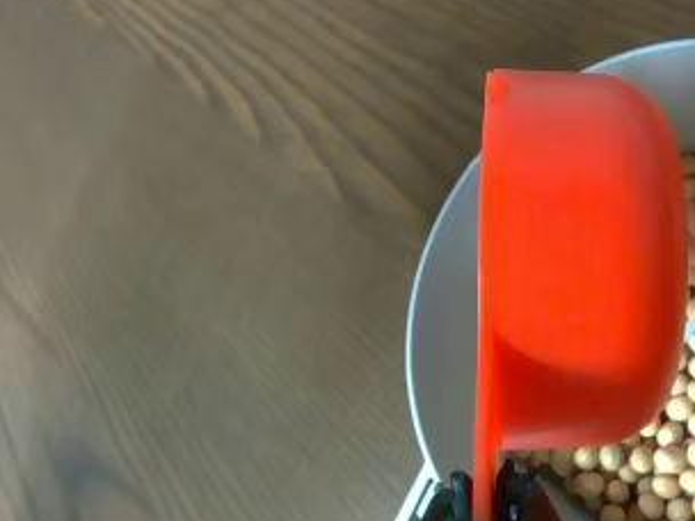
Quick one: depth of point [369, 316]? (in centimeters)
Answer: 30.9 centimeters.
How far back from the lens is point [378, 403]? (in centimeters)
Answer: That's 29.4 centimeters.
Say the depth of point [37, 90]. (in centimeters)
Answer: Roughly 59.8 centimeters.
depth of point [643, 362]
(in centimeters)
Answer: It's about 9.6 centimeters away.
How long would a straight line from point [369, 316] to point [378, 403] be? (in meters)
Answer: 0.037 meters or so.
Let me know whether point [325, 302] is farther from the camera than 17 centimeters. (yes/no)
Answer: yes
